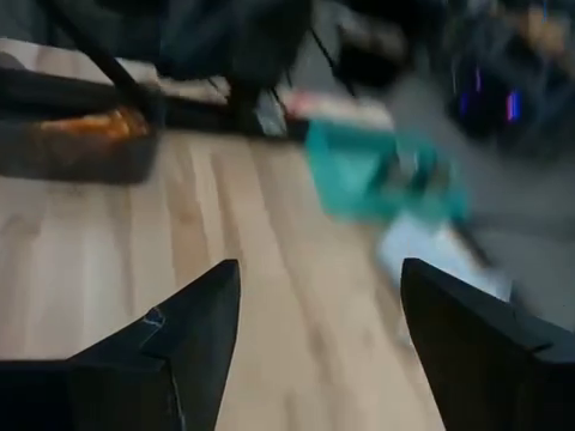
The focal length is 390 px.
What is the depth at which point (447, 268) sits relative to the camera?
0.55 m

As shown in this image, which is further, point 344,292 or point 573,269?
point 573,269

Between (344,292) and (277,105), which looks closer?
(344,292)

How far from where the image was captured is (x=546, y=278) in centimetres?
222.7

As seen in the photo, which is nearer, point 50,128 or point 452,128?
point 50,128

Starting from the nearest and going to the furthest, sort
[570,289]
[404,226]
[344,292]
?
1. [344,292]
2. [404,226]
3. [570,289]

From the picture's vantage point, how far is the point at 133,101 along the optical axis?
0.54 metres

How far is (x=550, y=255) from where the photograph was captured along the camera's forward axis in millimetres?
2418

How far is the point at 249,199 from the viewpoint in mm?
560

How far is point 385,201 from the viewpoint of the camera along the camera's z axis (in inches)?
23.82

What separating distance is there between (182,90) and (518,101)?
3.43m

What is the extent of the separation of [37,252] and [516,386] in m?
0.45

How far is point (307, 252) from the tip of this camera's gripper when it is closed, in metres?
0.42

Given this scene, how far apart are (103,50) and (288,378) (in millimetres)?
458

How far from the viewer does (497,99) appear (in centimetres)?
333.1

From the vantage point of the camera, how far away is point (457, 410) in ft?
0.26

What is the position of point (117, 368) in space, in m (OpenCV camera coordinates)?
(-0.024, 0.021, 0.054)

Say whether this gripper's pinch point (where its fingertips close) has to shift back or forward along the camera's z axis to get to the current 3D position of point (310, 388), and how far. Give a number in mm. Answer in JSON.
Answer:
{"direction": "forward", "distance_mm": 287}

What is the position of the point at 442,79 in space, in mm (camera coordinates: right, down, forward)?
(1598, -1399, 3937)

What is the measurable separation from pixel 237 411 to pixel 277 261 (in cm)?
18.8

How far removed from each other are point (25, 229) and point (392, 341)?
17.00 inches

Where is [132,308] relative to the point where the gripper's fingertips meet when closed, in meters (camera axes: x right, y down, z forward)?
(-0.168, 0.075, 0.283)

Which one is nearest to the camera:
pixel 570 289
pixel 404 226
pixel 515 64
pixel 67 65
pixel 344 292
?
pixel 344 292

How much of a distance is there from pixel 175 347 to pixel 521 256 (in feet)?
8.76

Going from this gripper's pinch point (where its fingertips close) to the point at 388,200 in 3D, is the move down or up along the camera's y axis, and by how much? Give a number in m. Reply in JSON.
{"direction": "up", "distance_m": 0.042}

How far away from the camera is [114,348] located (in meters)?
0.06

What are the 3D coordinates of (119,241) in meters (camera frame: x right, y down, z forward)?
(-0.190, 0.029, 0.440)
